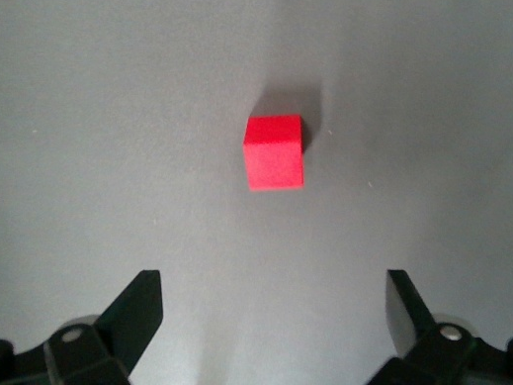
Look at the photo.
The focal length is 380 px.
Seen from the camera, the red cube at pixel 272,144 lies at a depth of 22.6 cm.
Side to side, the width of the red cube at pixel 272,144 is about 3.4 cm.
